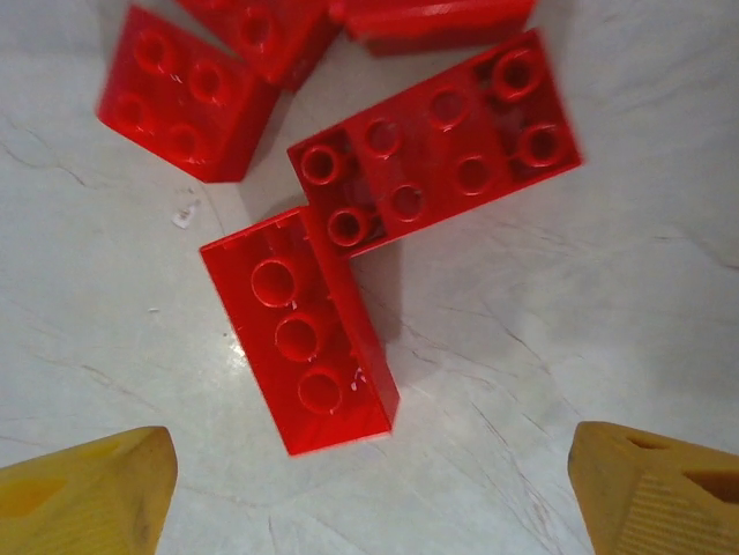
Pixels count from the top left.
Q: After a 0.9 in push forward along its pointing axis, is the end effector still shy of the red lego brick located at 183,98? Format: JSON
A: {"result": true}
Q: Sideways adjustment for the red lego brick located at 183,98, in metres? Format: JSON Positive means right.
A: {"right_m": -0.047}
